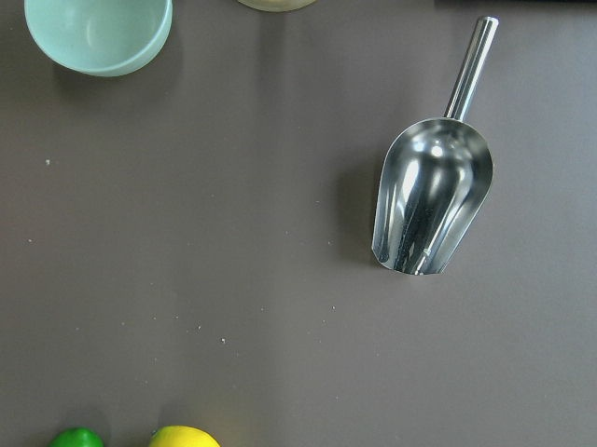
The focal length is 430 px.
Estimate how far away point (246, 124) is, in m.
0.44
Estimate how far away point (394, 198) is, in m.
0.40
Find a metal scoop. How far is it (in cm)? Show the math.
Position in the image: (438, 165)
Edges: (405, 131), (491, 159)
Span in the image = √((491 − 405)² + (159 − 131)²) = 90 px
True span ≈ 7.9 cm
Distance from the camera = focal length × true span / span in the image = 430 × 7.9 / 90 = 37.7 cm
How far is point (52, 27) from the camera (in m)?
0.41
